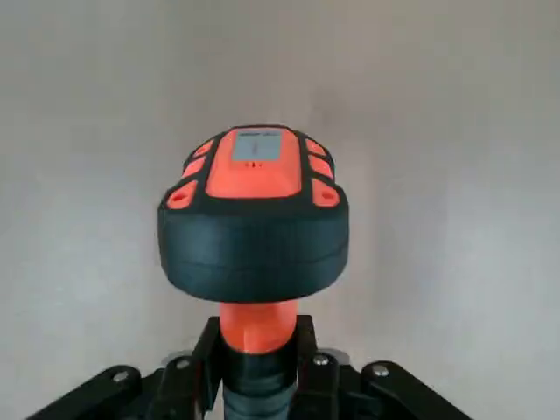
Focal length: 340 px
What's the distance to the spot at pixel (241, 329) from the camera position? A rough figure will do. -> 12 centimetres
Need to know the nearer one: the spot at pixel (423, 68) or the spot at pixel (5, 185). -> The spot at pixel (423, 68)
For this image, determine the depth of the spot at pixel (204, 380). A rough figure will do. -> 11 centimetres
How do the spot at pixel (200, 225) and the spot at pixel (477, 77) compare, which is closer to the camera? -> The spot at pixel (200, 225)
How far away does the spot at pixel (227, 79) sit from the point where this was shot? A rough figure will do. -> 25 centimetres
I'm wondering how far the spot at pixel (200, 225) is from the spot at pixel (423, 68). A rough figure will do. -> 21 centimetres
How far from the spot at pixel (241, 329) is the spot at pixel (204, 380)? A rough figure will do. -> 2 centimetres
